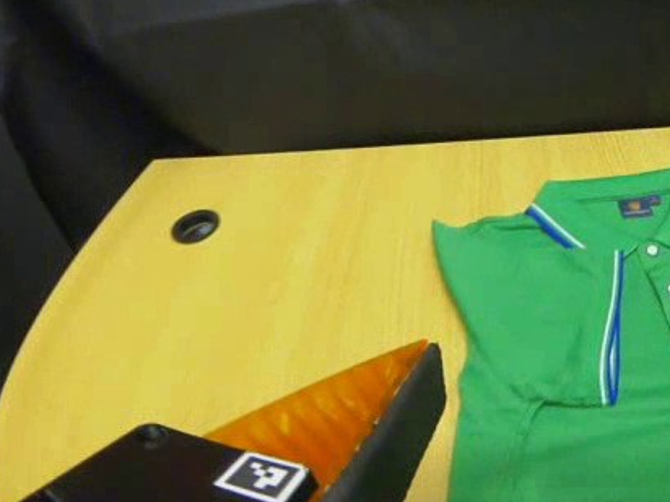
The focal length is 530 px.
[INFO] the point at (345, 480)/the point at (509, 483) closer to camera: the point at (345, 480)
[INFO] viewer distance to the point at (475, 424): 26.4 cm
[INFO] depth of the point at (343, 41): 49.3 cm
[INFO] farther of the point at (493, 353) and the point at (556, 2): the point at (556, 2)
[INFO] depth at the point at (332, 75): 52.6 cm
[INFO] range the point at (493, 353) to the point at (475, 424): 5.2 cm
